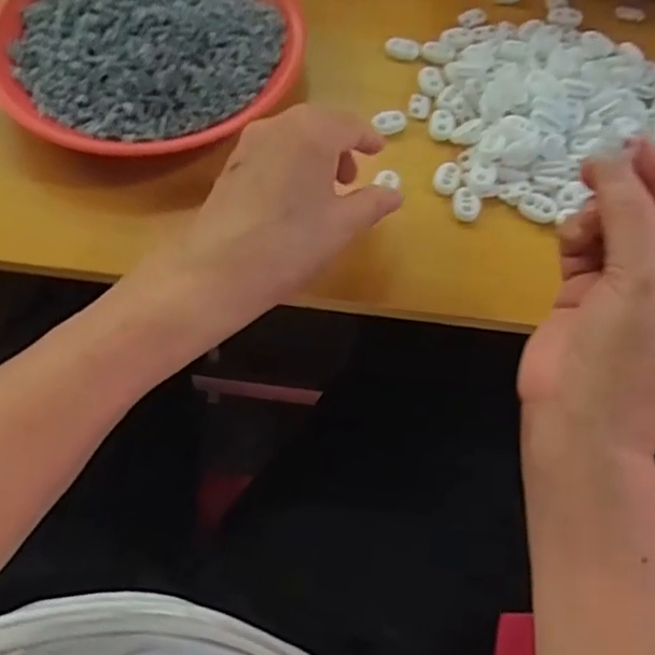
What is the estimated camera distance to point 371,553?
1.393 ft

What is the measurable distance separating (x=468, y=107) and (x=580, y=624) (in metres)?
0.302

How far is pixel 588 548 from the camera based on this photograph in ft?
0.875

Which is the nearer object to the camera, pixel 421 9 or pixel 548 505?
pixel 548 505

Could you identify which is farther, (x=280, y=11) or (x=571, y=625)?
(x=280, y=11)

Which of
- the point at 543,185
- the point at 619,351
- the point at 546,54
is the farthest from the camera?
the point at 546,54

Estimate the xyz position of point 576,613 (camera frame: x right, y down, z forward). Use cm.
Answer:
(10.2, 11.6, 27.4)

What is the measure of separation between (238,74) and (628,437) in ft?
0.995

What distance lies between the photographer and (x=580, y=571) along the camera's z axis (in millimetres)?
271

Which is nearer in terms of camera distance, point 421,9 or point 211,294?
point 211,294

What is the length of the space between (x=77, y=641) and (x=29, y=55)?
34.0 cm

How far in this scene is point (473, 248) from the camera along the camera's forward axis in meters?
0.383

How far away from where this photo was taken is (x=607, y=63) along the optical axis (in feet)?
1.442

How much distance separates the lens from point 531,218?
0.388 metres

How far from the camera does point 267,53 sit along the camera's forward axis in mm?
423

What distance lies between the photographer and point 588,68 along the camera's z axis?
42.8 centimetres

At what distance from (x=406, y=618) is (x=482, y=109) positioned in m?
0.317

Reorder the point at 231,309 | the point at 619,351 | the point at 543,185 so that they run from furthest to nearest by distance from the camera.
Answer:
the point at 543,185 → the point at 231,309 → the point at 619,351

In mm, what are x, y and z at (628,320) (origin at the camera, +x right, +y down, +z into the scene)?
(114, -3, 255)

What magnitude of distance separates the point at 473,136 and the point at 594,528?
9.89 inches

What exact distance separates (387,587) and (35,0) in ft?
1.435

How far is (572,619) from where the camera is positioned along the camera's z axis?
0.275m

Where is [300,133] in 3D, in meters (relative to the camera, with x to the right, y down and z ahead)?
(-0.012, -0.085, 0.295)
